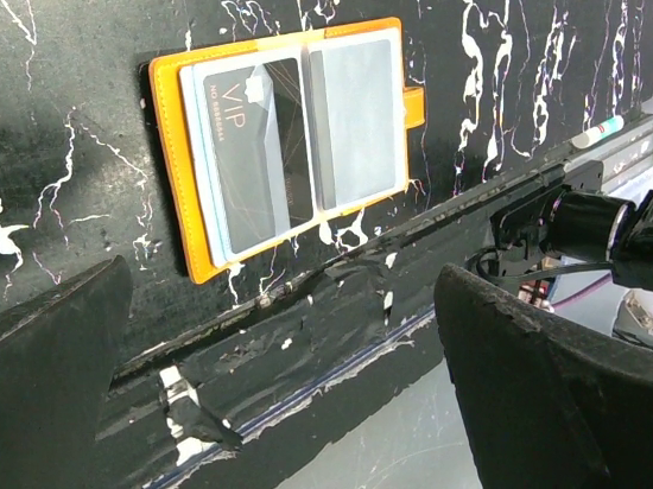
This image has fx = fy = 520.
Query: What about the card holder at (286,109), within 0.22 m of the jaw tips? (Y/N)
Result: Y.
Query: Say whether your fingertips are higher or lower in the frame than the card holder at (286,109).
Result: Lower.
